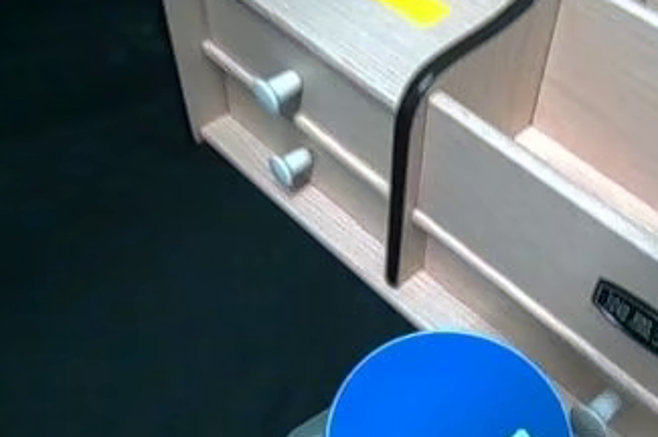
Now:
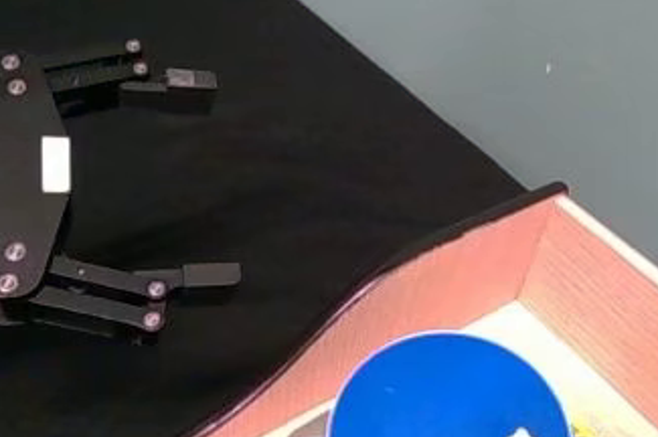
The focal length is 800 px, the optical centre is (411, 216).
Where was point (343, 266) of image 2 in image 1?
out of view
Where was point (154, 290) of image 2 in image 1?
out of view
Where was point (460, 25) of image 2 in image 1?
out of view
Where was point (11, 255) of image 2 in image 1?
out of view
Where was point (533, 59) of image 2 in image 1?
out of view
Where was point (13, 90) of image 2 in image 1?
out of view
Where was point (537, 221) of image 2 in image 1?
out of view
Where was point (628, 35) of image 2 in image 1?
out of view
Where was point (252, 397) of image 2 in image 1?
out of view
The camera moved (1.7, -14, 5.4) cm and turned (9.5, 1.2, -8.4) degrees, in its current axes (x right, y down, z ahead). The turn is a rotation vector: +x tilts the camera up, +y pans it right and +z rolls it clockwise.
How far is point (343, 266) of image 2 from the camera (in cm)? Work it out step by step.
In image 1: out of view, so can't triangulate
Depth by eye ≈ 44.1 cm
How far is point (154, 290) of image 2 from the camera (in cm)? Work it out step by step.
In image 1: out of view, so can't triangulate
Depth by eye ≈ 24.8 cm
